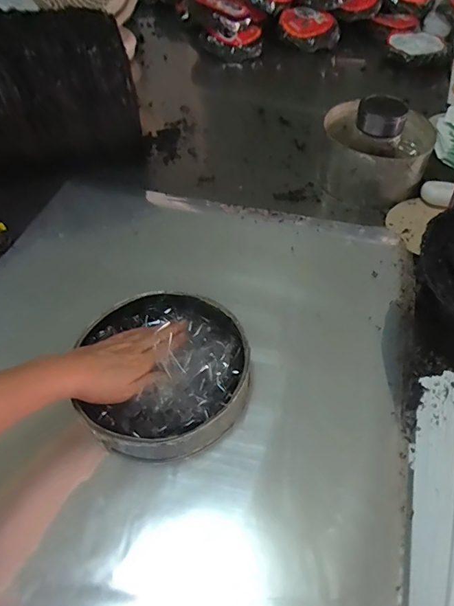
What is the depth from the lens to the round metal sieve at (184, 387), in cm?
48.2
